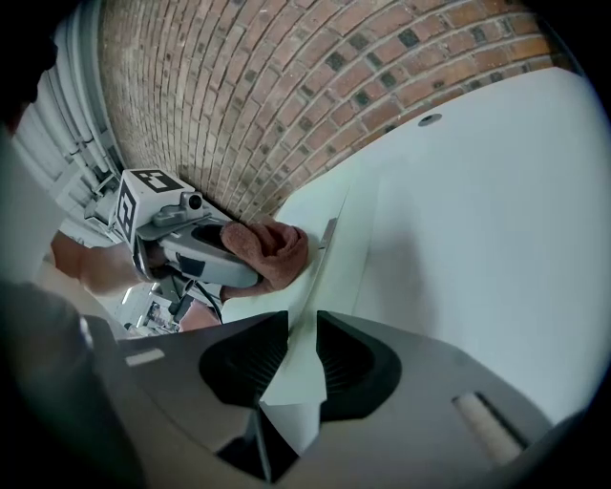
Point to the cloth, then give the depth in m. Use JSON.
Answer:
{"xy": [272, 251], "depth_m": 0.115}

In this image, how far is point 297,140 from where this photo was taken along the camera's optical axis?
43.3cm

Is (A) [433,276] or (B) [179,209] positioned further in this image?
(B) [179,209]

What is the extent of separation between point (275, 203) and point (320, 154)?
391 mm

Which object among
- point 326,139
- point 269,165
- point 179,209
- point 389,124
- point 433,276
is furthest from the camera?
point 269,165

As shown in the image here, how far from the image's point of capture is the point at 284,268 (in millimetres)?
116

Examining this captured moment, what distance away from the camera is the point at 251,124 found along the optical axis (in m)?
0.417

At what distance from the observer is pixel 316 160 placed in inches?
18.79

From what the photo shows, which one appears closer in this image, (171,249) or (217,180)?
(171,249)

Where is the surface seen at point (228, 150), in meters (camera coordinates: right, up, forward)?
(-0.346, 0.423, 0.545)

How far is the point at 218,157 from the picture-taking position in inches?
23.36

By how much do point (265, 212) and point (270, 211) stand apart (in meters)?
0.047

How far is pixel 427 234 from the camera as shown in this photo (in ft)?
0.380

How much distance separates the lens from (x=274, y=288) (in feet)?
0.432

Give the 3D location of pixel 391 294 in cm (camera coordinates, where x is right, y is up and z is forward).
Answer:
(7.9, -4.6, 11.5)

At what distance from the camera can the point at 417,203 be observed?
14.1cm

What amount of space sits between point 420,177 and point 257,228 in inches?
8.47

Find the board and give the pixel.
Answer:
(334, 259)

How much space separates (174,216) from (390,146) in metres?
0.401
